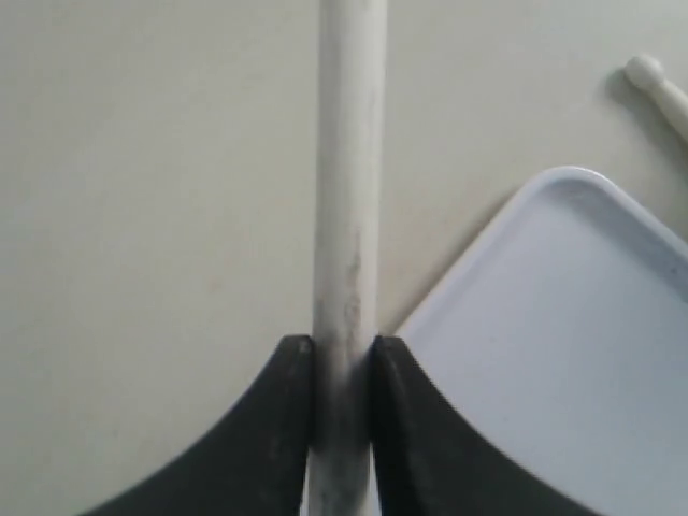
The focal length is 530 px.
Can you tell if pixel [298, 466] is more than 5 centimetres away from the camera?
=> yes
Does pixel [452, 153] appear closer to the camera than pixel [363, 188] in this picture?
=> no
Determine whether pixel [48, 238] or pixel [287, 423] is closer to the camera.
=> pixel [287, 423]
